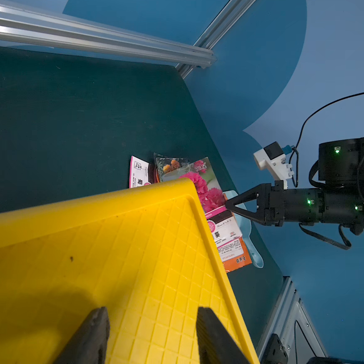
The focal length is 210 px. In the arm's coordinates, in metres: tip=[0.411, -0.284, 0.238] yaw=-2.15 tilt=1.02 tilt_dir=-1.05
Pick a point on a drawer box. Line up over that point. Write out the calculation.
Drawer box: at (52, 266)
Where the gripper would land: (132, 303)
Error right in the image ~ -0.041 m
Error up in the image ~ 0.016 m
Image right, in the arm's axes = (cos(yaw), sin(yaw)) = (cos(-2.15), sin(-2.15)) = (-0.547, -0.837)
Image up, in the arm's axes = (-sin(yaw), cos(yaw)) = (0.837, -0.547)
Move = error right * image right + error up * image up = -0.041 * (-0.547, -0.837) + 0.016 * (0.837, -0.547) = (0.036, 0.026) m
Goal = tip + move = (0.411, -0.284) + (0.036, 0.026) = (0.447, -0.258) m
Length of the move = sqrt(0.036**2 + 0.026**2) = 0.044 m
Lined up already (within 0.02 m)? 0.044 >= 0.02, so no
